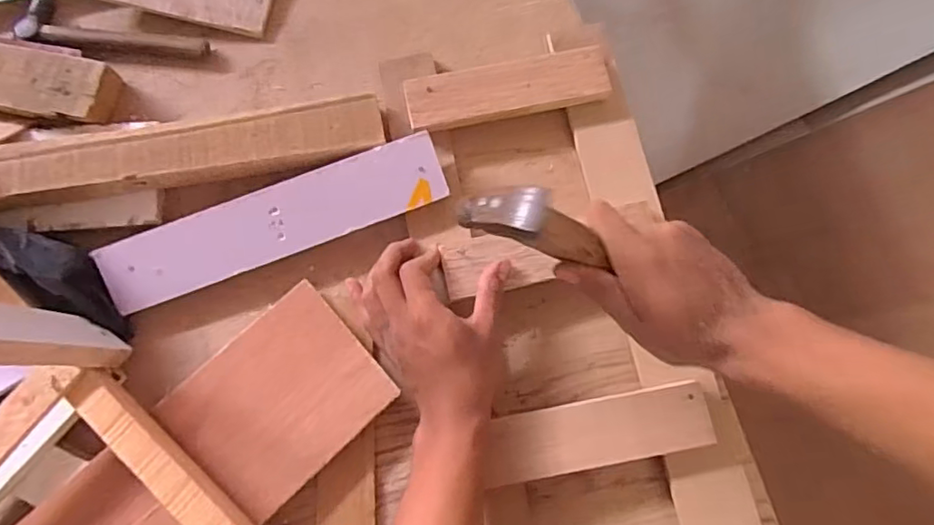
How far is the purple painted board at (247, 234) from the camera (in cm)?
50.5
